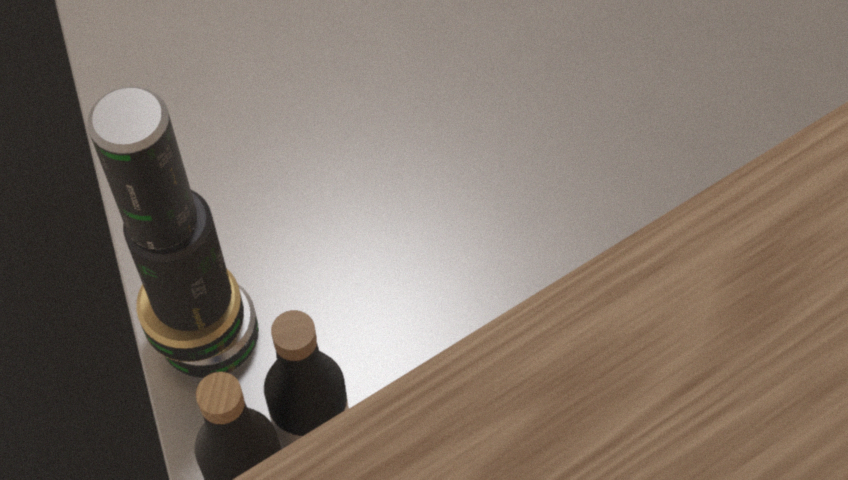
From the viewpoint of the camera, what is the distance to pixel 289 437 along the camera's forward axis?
3.342ft

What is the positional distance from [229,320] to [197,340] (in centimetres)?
3.0

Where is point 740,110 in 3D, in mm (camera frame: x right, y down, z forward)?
(298, -122, 1294)

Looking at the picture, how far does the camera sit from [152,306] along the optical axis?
1.090m

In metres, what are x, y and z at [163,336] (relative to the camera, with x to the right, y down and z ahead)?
(-0.209, 0.077, 1.101)

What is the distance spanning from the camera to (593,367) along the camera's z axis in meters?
0.638

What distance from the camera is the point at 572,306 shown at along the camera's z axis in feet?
2.146

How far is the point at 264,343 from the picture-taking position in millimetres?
1175

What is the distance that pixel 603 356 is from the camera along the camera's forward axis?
0.641 metres

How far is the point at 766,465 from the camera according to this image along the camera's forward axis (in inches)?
24.15

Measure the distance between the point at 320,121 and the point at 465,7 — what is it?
0.194 m

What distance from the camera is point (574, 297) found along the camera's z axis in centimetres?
65.6

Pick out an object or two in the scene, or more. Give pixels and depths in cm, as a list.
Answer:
- can (143,166): 90.4 cm

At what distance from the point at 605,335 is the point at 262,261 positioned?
614 millimetres

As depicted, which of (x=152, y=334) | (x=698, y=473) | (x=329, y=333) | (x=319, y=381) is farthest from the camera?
(x=329, y=333)

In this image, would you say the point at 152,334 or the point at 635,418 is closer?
the point at 635,418

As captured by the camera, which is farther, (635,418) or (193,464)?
(193,464)

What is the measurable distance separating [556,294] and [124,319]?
1551 millimetres
